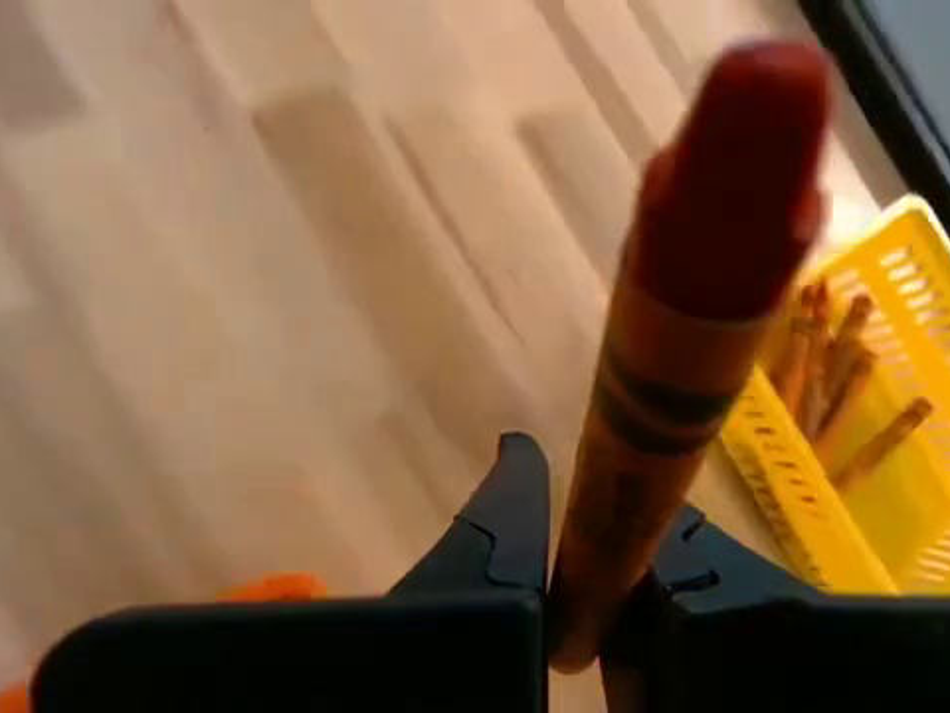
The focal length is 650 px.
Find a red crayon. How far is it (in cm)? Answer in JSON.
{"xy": [709, 298], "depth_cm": 4.1}
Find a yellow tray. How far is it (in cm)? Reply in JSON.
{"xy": [927, 466], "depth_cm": 28.9}
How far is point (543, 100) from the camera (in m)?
0.27
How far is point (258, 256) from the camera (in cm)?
22.1
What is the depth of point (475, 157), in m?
0.26
